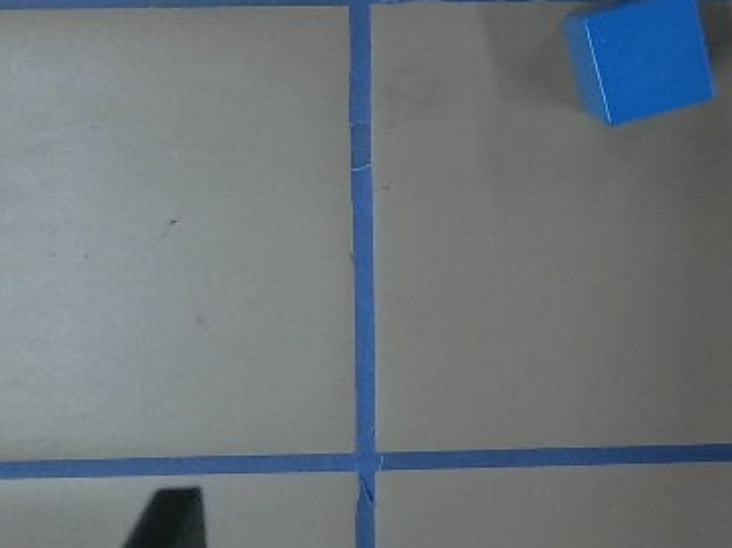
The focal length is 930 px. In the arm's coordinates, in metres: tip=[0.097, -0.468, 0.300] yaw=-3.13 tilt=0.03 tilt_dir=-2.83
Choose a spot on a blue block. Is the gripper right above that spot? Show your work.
Blue block: pixel (638, 51)
Where the gripper would land: (421, 219)
Gap right in the image ≈ 0.094 m
Gap up in the image ≈ 0.081 m
Image right, in the arm's axes = (cos(yaw), sin(yaw)) = (cos(-3.13), sin(-3.13)) = (-1.000, -0.012)
Image up, in the arm's axes = (-sin(yaw), cos(yaw)) = (0.012, -1.000)
Move = gap right × image right + gap up × image up = 0.094 × (-1.000, -0.012) + 0.081 × (0.012, -1.000) = (-0.093, -0.082) m
New position = tip + move = (0.097, -0.468) + (-0.093, -0.082) = (0.004, -0.550) m
Length of the move = √((-0.093)² + (-0.082)²) = 0.124 m
Lined up (within 0.02 m)? 0.124 ≥ 0.02, so no
